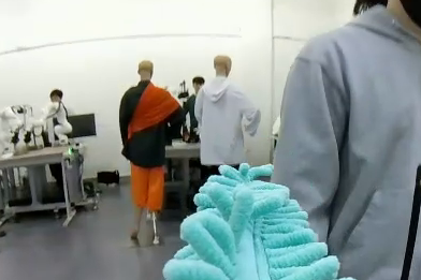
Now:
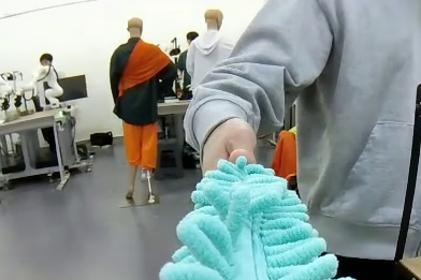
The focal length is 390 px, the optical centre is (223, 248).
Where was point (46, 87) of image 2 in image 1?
[55, 123]
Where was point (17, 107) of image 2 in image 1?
[27, 143]
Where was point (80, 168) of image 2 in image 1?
[86, 206]
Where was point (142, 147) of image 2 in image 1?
[148, 189]
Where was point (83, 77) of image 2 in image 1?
[92, 116]
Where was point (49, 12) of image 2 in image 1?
[62, 47]
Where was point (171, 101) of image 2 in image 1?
[178, 144]
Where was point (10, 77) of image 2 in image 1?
[20, 111]
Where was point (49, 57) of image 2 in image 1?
[60, 93]
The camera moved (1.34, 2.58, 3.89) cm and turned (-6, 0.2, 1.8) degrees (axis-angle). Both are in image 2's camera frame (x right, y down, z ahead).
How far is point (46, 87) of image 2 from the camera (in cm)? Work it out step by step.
Match in image 1: (55, 123)
Lens distortion: too large to triangulate
Estimated depth ≈ 386.5 cm
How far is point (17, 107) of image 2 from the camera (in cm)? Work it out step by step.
Match in image 1: (27, 143)
Lens distortion: too large to triangulate
Estimated depth ≈ 354.0 cm
